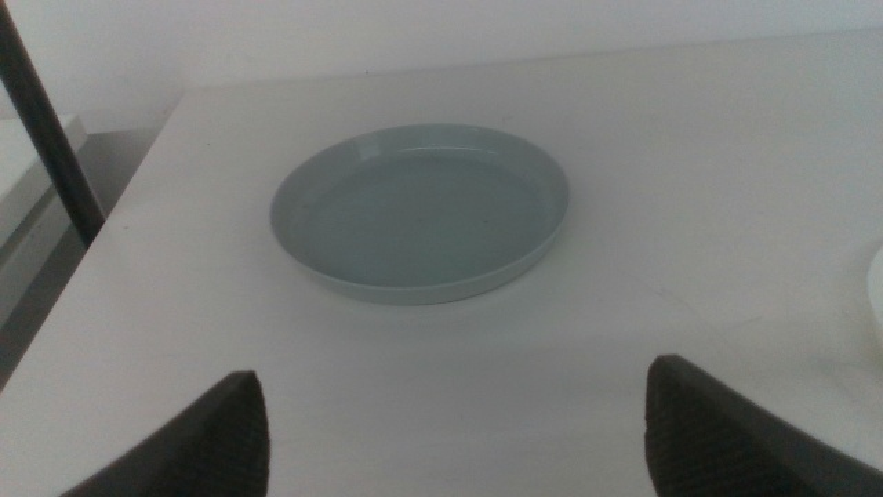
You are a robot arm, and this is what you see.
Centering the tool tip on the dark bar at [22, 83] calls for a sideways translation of 25.0 cm to the left.
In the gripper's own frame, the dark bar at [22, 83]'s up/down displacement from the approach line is 3.1 cm up.
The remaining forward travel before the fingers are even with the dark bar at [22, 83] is 27.9 cm.
